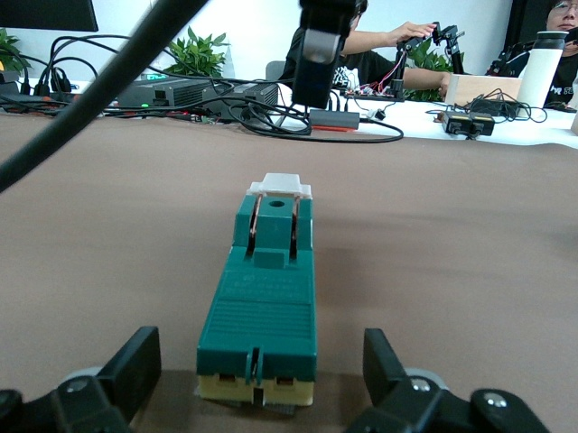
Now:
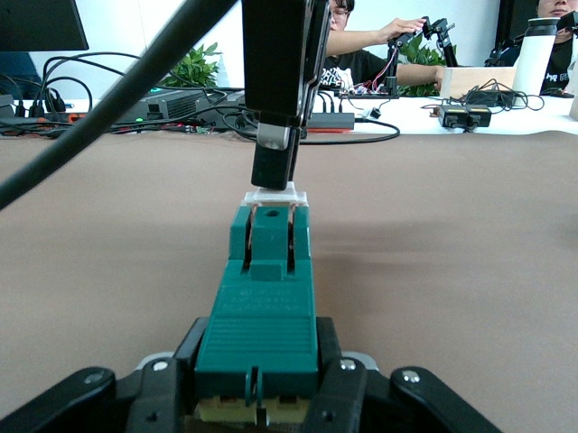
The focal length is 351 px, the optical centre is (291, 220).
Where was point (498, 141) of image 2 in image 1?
[500, 150]
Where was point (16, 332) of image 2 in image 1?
[20, 303]
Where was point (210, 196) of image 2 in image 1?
[214, 185]
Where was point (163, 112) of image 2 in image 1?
[170, 99]
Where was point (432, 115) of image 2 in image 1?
[436, 120]
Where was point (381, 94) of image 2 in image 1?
[387, 96]
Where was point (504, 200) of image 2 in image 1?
[502, 207]
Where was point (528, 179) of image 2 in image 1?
[527, 188]
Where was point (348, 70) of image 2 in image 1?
[355, 70]
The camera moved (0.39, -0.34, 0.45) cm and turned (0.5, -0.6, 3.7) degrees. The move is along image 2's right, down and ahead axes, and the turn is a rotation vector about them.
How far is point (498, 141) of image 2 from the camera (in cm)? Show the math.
Match in image 1: (500, 150)
Lens distortion: small
Without the rotation = (500, 150) rotated by (-0.5, 0.6, -3.7) degrees = (500, 139)
Shift in x = 500 - 498 = 2 px, too small to triangulate
Depth ≈ 54.5 cm
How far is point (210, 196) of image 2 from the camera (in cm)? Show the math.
Match in image 1: (214, 185)
Lens distortion: small
Without the rotation = (214, 185) rotated by (-0.5, 0.6, -3.7) degrees = (216, 193)
Shift in x = 216 - 210 = 6 px, too small to triangulate
Depth ≈ 35.2 cm
